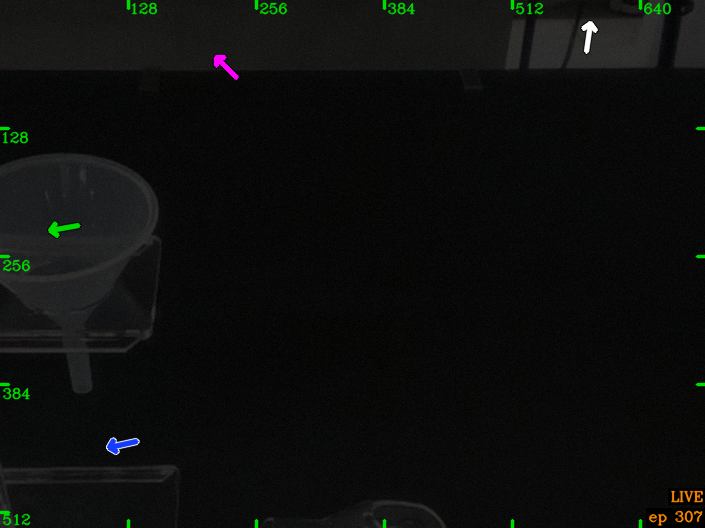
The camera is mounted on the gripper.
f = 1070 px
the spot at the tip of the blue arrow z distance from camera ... 65.5 cm
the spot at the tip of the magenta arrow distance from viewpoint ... 154.6 cm
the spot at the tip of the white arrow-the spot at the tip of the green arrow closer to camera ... The spot at the tip of the green arrow
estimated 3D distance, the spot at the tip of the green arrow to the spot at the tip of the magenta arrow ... 108.6 cm
